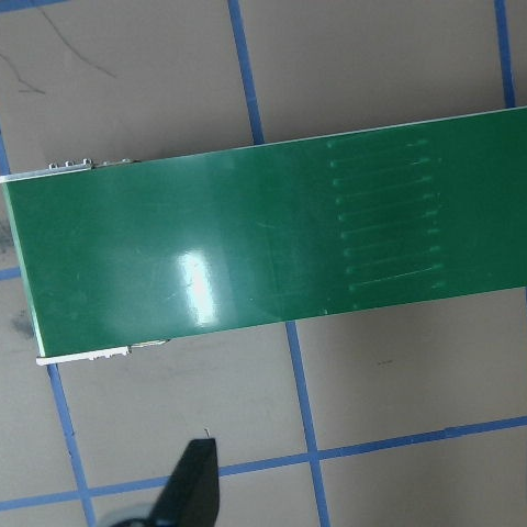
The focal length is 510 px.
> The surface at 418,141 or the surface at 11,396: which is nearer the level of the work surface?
the surface at 11,396
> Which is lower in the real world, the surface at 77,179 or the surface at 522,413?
the surface at 522,413
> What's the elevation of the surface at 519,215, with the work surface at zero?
65 mm
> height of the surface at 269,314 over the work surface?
68 mm
